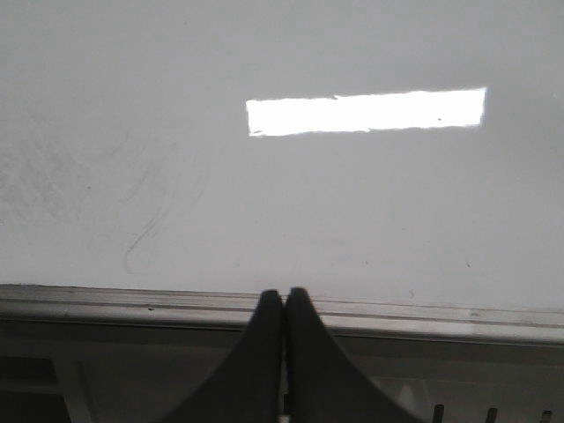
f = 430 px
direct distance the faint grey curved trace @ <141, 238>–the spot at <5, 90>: 6.6 in.
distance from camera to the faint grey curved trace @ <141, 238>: 11.5 in.
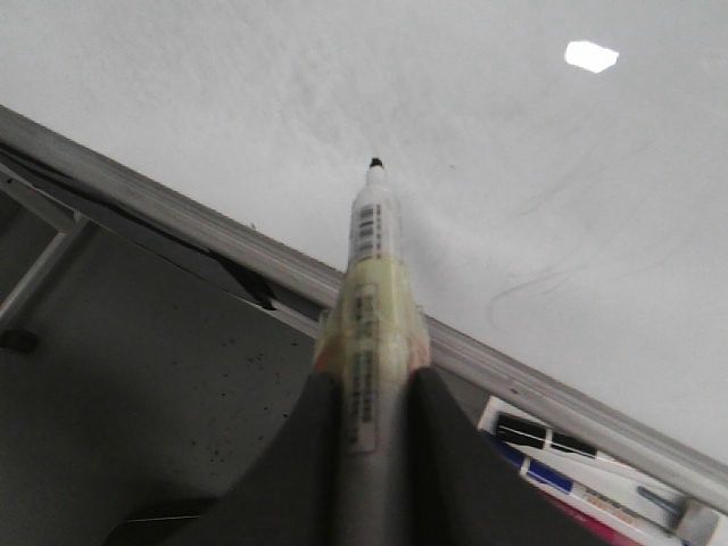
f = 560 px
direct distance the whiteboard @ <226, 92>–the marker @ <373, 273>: 6.0 in.
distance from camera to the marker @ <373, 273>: 5.2 in.
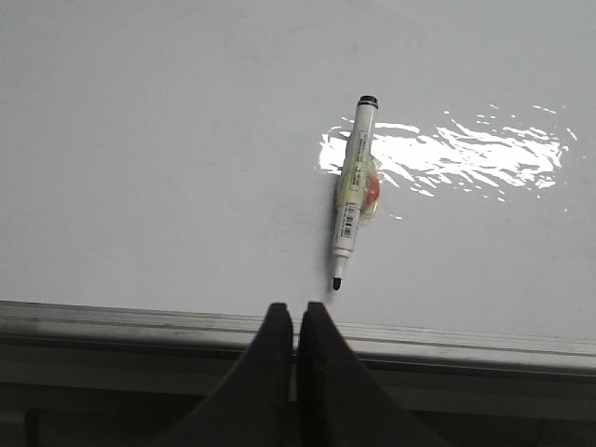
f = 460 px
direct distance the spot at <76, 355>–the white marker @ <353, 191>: 8.0 in.
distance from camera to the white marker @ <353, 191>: 12.0 in.
